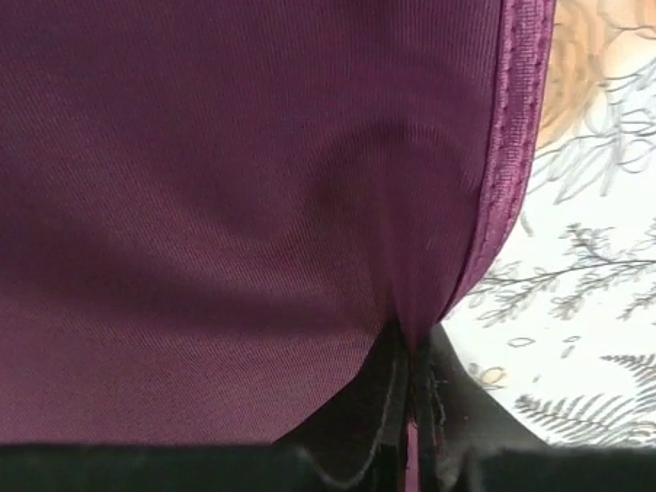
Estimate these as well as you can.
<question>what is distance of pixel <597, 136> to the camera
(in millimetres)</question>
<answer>132</answer>
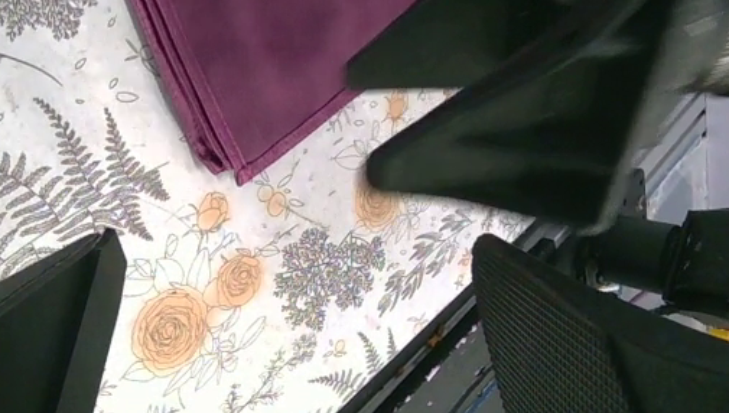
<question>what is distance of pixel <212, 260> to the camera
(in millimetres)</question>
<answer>293</answer>
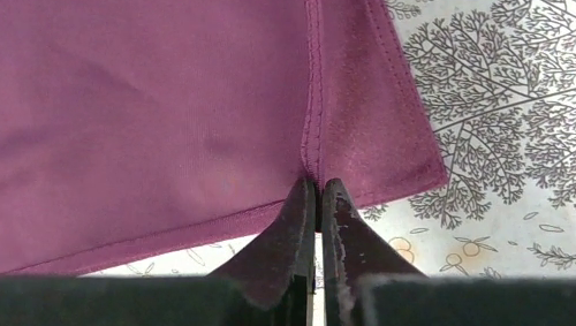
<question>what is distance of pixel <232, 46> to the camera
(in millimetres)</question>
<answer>208</answer>
